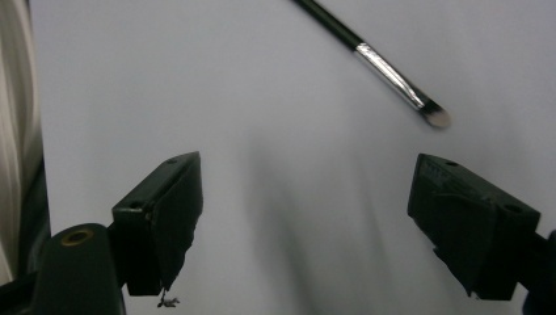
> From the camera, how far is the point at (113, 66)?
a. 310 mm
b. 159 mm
b.
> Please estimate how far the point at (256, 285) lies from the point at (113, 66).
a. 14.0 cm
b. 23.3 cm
a.
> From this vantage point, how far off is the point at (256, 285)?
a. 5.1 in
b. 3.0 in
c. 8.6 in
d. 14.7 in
a.
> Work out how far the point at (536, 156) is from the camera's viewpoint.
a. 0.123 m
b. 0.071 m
a.
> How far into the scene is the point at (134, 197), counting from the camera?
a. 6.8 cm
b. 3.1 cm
a.
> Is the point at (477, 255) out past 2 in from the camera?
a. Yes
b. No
a.
